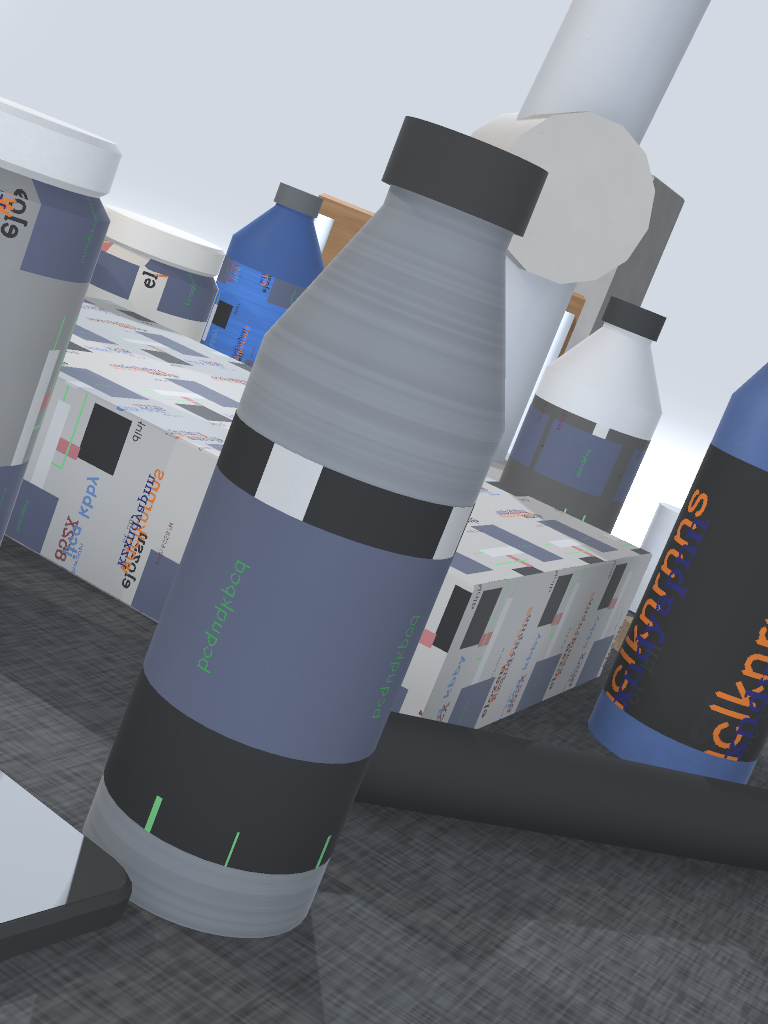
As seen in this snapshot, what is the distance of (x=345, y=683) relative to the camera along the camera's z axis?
0.892 ft

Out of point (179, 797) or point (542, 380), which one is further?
point (542, 380)

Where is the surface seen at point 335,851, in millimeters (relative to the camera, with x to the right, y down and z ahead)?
(-12, 81, 337)

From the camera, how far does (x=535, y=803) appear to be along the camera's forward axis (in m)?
0.38

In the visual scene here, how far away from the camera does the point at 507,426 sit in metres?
0.82

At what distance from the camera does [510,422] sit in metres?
0.82

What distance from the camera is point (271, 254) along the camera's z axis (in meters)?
0.88

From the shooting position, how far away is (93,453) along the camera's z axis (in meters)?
0.45

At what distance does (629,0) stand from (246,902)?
0.62 meters

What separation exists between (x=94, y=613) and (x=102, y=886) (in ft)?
0.57

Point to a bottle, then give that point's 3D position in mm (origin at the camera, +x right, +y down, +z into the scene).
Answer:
(591, 420), at (102, -45, 689)

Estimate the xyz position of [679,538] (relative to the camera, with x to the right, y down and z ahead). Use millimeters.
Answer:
(103, 9, 490)

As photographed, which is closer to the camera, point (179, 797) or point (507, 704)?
point (179, 797)

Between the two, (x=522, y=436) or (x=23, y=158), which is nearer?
(x=23, y=158)

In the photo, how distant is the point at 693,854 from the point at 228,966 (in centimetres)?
18.4

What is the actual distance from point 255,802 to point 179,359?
0.34 metres

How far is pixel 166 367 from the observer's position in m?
0.56

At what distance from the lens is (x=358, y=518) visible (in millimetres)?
262
